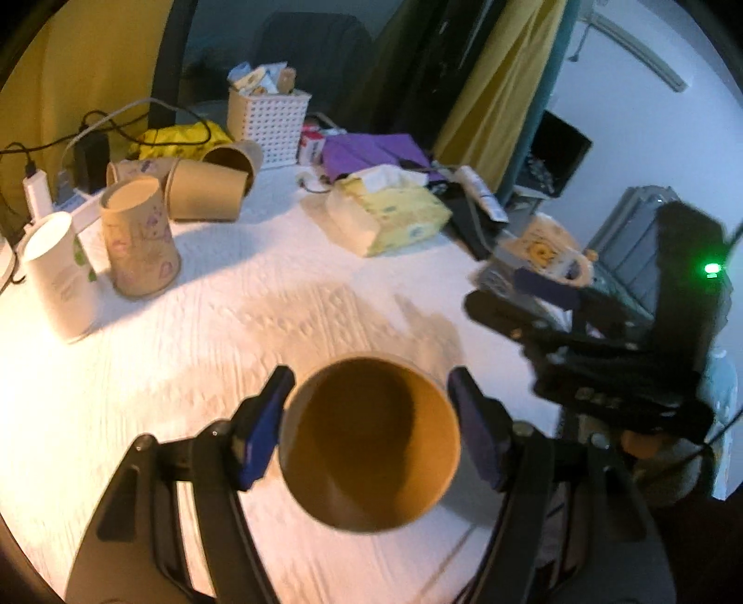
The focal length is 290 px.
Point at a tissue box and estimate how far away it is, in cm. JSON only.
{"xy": [383, 208], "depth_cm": 27.6}
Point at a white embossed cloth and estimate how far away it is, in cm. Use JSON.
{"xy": [267, 290], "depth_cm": 23.1}
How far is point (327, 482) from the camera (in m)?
0.10
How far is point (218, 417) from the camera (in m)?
0.15
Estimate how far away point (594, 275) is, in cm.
146.6
